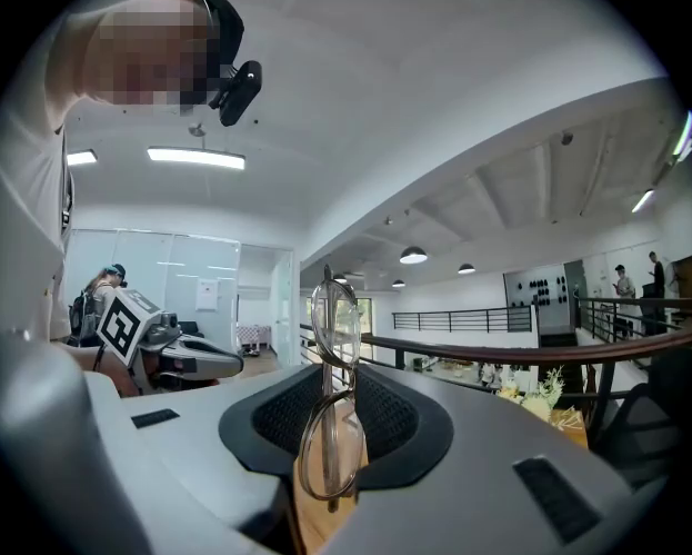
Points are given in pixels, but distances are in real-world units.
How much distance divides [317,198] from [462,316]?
313.91 inches

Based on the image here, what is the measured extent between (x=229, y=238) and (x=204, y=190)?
1217mm

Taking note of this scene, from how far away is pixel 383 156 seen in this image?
1.718m

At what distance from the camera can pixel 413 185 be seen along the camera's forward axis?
1.394 meters

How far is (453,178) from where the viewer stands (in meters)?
1.241

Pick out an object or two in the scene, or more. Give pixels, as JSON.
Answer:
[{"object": "glasses", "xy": [332, 409]}]

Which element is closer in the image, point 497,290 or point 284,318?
point 284,318

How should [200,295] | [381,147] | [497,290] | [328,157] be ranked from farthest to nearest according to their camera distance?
[497,290]
[328,157]
[200,295]
[381,147]

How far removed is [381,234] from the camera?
19.844 feet

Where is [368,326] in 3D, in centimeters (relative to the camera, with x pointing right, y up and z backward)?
(135.1, -297.0, -991.1)

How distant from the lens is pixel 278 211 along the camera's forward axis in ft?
11.435

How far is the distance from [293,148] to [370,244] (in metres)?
4.857

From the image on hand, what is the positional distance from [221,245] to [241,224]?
59.2cm

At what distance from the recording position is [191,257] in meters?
2.455

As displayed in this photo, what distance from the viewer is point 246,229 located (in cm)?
307.2

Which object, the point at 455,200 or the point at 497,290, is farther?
the point at 497,290

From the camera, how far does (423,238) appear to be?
20.907 ft

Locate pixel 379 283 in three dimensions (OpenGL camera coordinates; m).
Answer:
(1.601, -0.267, -7.972)
